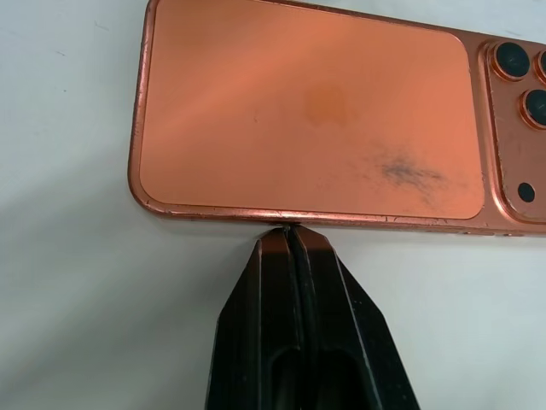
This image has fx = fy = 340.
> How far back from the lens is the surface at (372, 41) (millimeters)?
105 mm.
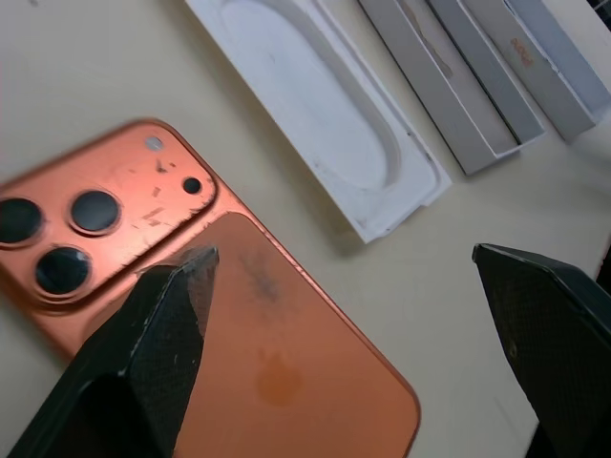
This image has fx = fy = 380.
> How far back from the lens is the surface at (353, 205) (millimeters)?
183 mm.
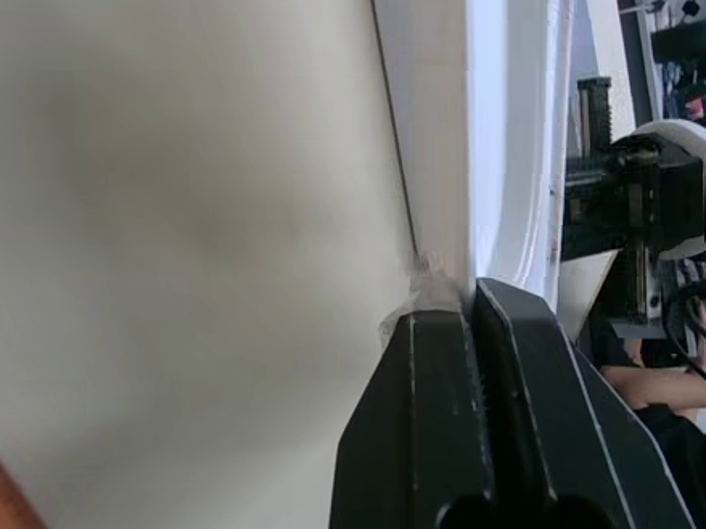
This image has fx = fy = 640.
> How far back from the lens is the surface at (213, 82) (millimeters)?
143 mm.
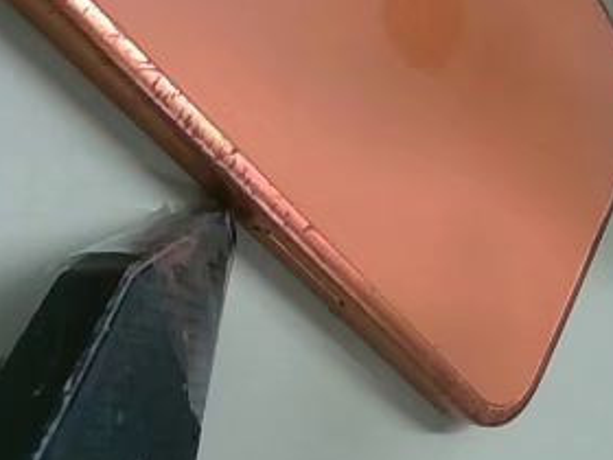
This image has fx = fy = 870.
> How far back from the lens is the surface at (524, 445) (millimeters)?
138 mm.
